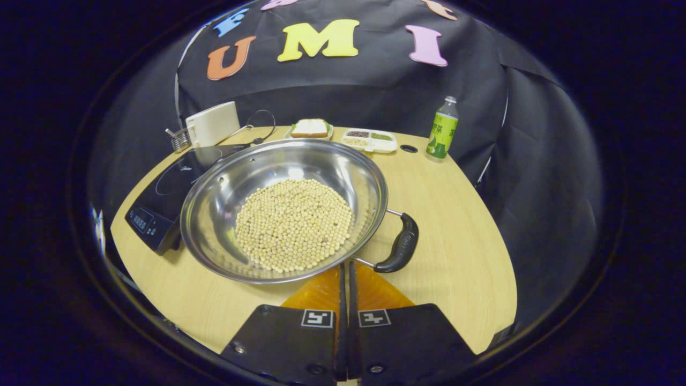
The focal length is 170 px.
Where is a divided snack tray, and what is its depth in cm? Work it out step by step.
Location: (370, 140)
Endpoints: (342, 138), (397, 143)
Size in the image = √((397 − 342)² + (143 − 138)²) = 55 px
Actual size ≈ 16.2 cm
Distance = focal length × actual size ÷ size in the image = 170 × 16.2 ÷ 55 = 50.1 cm
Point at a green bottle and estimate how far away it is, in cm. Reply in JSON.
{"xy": [442, 128], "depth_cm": 35.9}
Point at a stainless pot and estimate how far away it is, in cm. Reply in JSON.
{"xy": [284, 207], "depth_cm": 23.9}
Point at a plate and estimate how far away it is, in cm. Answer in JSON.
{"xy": [329, 134], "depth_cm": 50.3}
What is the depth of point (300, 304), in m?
0.081
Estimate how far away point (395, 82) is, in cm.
54.9
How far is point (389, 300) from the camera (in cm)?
8.5
